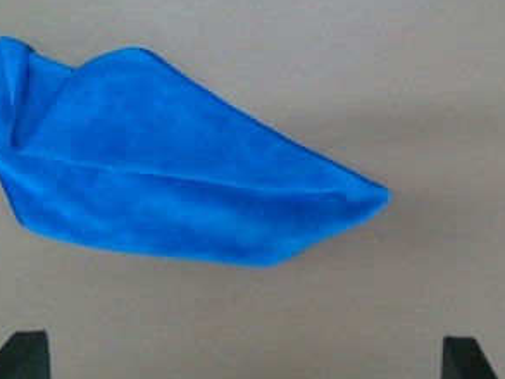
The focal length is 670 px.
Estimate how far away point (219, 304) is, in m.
0.58
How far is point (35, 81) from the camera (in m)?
0.55
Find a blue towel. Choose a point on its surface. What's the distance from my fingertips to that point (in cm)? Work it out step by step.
Where the fingertips would meet: pixel (251, 350), depth ≈ 16.4 cm
Blue towel: pixel (116, 155), depth ≈ 55.3 cm
Ahead = object depth − fingertip depth = 55.3 − 16.4 = 38.9 cm
Right of the fingertips ≈ -13.8 cm
Down from the fingertips ≈ -2.0 cm
Distance = √(ahead² + right² + down²) = √(38.9² + (-13.8)² + (-2.0)²) = 41.3 cm
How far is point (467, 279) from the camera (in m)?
0.58
